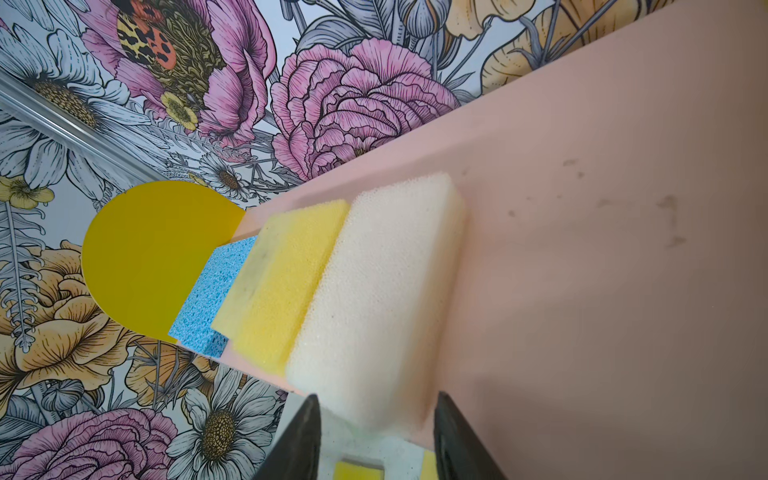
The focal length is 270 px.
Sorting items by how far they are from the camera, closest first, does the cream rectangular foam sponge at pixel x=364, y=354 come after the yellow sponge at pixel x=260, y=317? No
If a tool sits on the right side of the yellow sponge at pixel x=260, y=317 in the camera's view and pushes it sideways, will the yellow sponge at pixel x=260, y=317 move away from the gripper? Yes
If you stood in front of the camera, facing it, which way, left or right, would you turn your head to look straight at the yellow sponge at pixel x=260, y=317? Right
